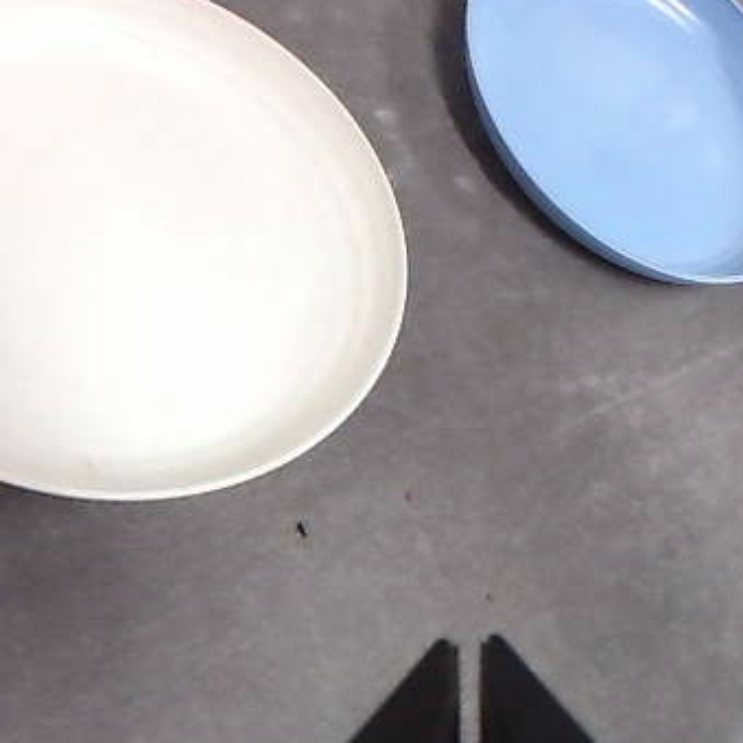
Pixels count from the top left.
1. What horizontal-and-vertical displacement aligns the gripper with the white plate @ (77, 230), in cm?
left by 13.7 centimeters, up by 1.5 centimeters
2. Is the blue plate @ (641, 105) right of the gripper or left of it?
right
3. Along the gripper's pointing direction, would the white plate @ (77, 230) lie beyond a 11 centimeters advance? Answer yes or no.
yes
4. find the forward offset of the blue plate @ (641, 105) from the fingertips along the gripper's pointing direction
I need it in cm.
approx. 42.2 centimeters
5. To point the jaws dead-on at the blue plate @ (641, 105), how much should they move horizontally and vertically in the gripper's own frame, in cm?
right by 8.5 centimeters, up by 4.9 centimeters
